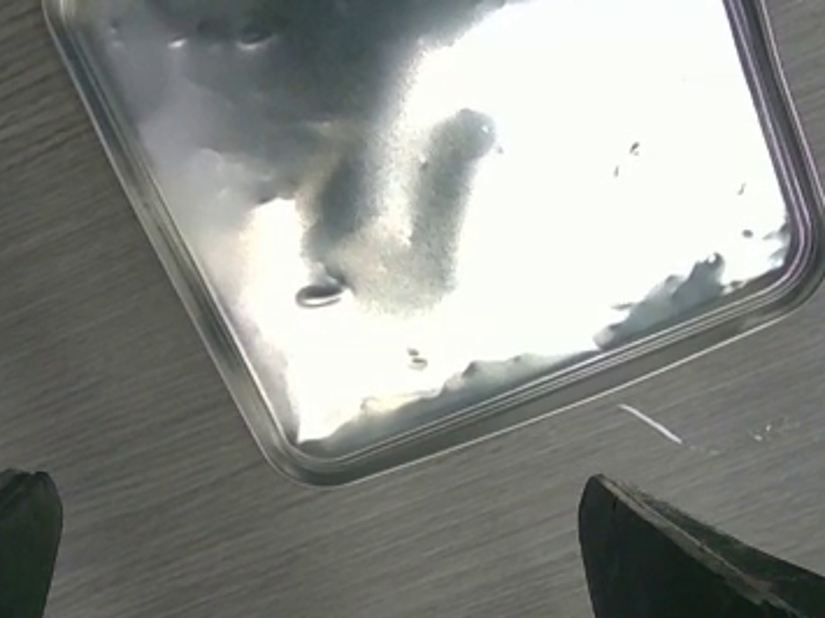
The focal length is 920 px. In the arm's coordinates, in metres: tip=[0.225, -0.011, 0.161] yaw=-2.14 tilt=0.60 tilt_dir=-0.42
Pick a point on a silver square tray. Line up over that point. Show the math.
Silver square tray: pixel (431, 80)
Spot straight below the gripper: (368, 305)
Offset right in the picture ≈ 0.017 m
Offset up in the picture ≈ 0.068 m
Picture right, in the arm's axes = (cos(yaw), sin(yaw)) = (cos(-2.14), sin(-2.14)) = (-0.539, -0.842)
Picture up, in the arm's axes = (-sin(yaw), cos(yaw)) = (0.842, -0.539)
Move = offset right × picture right + offset up × picture up = 0.017 × (-0.539, -0.842) + 0.068 × (0.842, -0.539) = (0.048, -0.051) m
Goal = tip + move = (0.225, -0.011) + (0.048, -0.051) = (0.273, -0.062) m
Distance to move = √(0.048² + (-0.051)²) = 0.070 m
Already lined up (within 0.02 m)? 0.070 ≥ 0.02, so no
